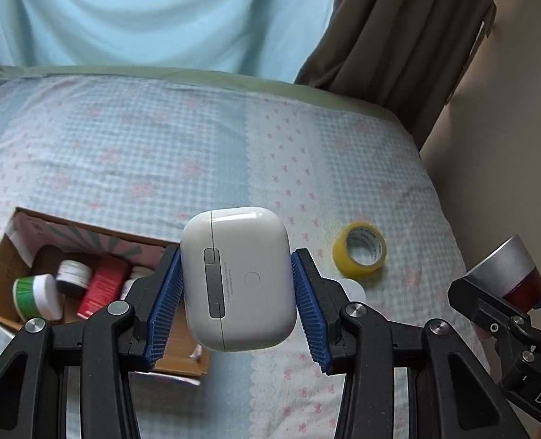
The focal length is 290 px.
point (202,119) or point (84,309) farther away: point (202,119)
3D distance between point (84,309) and point (396,60): 0.955 metres
distance point (104,92) to point (288,25): 0.622 metres
farther from viewpoint point (104,92) vs point (106,20): point (106,20)
Euclidean distance point (217,370) to point (202,119): 0.508 metres
point (217,370) distance from viewpoint: 0.373 metres
lens-to-point (396,60) distance: 0.716 metres
